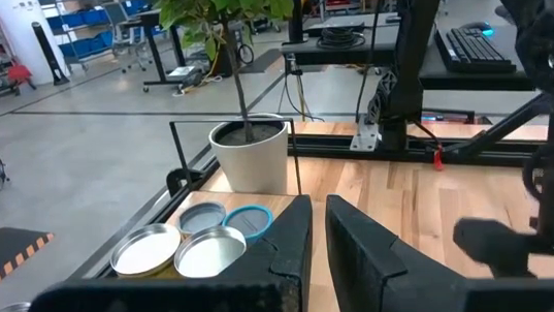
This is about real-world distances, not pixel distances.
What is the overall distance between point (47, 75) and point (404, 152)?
6.16 metres

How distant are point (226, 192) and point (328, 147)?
27.2 cm

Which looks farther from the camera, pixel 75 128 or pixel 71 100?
pixel 71 100

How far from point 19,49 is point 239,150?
607.5cm

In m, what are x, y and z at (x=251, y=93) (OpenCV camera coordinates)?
(-0.291, -0.713, 3.816)

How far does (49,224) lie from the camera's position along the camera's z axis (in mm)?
2207

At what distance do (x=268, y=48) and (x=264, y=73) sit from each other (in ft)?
3.97

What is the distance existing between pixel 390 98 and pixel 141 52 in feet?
19.82

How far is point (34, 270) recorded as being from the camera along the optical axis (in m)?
1.84

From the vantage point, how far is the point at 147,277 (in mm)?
310

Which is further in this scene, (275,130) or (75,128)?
(75,128)

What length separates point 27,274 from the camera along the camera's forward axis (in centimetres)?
182.0

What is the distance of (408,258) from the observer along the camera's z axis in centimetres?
6.4

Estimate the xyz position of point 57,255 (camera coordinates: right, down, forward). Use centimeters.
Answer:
(-124.2, 56.3, 192.0)

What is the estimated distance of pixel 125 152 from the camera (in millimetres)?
3065

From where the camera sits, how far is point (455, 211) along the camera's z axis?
52.7 centimetres

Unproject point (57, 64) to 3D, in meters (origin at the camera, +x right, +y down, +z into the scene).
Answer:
(-3.446, -1.435, 5.281)

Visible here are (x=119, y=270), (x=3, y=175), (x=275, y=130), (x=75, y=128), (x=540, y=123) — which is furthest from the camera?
(x=75, y=128)

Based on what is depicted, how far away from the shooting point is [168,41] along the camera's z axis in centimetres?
561.2

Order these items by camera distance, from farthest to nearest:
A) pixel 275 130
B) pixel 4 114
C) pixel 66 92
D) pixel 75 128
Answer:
pixel 66 92 > pixel 4 114 > pixel 75 128 > pixel 275 130

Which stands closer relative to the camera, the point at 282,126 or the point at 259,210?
the point at 259,210

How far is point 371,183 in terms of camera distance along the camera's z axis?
0.63m

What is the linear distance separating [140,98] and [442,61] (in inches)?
165.87
